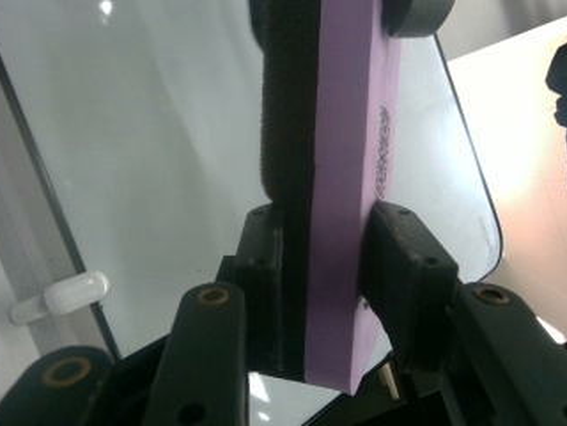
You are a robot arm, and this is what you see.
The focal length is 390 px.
| the whiteboard distance from viewpoint (mm) | 179 |
| the small white peg width (real) (mm) | 13 |
| the eraser vs the small white peg farther | small white peg |
